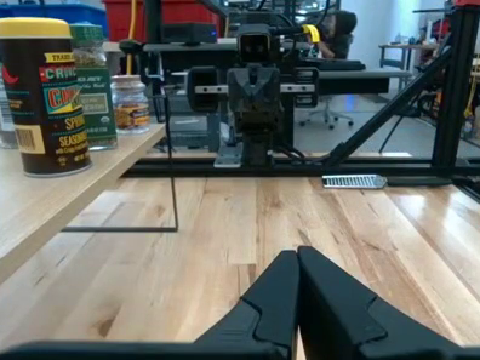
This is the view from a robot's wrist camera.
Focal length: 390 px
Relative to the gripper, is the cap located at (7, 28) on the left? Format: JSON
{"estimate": true}
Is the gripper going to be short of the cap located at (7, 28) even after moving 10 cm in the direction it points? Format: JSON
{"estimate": true}
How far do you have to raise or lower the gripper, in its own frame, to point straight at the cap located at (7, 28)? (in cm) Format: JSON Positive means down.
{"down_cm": -7.3}
